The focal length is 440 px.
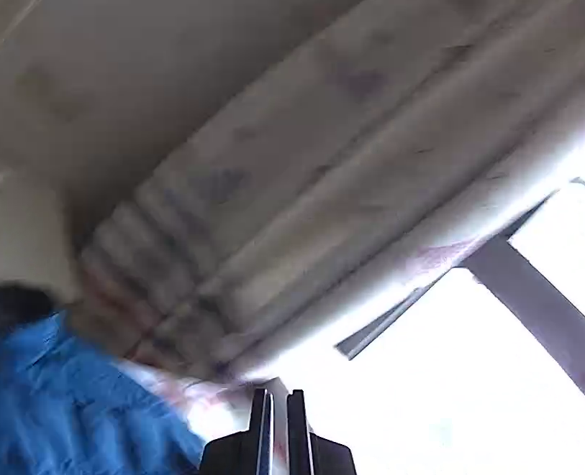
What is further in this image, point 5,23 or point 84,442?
point 5,23

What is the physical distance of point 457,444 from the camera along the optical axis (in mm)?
962

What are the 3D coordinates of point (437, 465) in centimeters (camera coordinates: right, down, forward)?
(36.6, 55.5, 95.9)

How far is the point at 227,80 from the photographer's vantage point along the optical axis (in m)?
1.116

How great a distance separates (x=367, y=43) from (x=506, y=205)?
0.507m

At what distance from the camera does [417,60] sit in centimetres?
91.4

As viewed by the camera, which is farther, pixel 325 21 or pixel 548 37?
pixel 325 21

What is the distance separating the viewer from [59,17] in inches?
31.65

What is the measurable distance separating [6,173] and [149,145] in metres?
0.388

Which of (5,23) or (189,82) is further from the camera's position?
(189,82)

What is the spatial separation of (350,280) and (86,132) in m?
0.759

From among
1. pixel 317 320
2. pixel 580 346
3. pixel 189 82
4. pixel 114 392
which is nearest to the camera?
pixel 114 392

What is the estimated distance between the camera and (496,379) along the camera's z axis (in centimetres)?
99.1

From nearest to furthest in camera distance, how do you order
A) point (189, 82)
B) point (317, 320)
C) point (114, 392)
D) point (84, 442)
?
point (84, 442), point (114, 392), point (317, 320), point (189, 82)

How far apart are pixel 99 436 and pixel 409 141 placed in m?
0.717

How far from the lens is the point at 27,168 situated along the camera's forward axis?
37.50 inches

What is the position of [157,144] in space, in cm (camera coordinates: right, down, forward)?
(-35.6, -25.3, 113.2)

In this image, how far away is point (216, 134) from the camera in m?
0.974

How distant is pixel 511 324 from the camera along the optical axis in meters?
1.025

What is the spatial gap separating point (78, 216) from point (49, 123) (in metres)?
0.277

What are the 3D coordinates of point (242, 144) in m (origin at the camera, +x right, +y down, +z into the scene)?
(-0.107, -0.203, 0.944)

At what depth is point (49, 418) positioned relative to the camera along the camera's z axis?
0.264 meters

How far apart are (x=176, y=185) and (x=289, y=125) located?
0.276 meters
